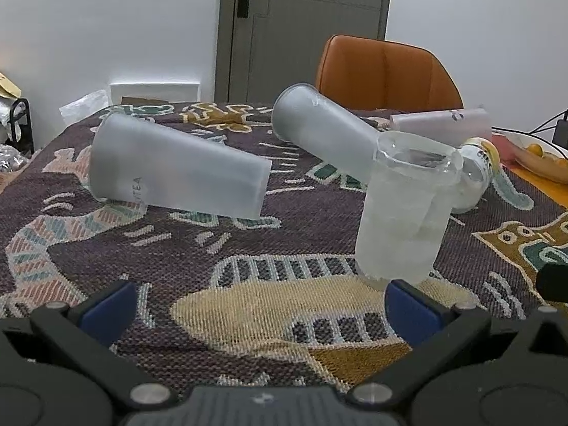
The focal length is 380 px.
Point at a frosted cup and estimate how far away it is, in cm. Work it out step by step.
Location: (151, 163)
Edge pixels: (90, 152), (268, 179)
Size in pixels = sqrt((268 - 90)**2 + (179 - 152)**2) = 180 px
Physical size ~ 14.8 cm
Depth = focal length * physical size / size in pixels = 380 * 14.8 / 180 = 31.2 cm
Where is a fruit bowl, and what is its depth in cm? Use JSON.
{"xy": [553, 168], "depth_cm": 51.9}
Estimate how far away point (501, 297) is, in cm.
25.0
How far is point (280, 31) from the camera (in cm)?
173.9
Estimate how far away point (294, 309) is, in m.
0.235
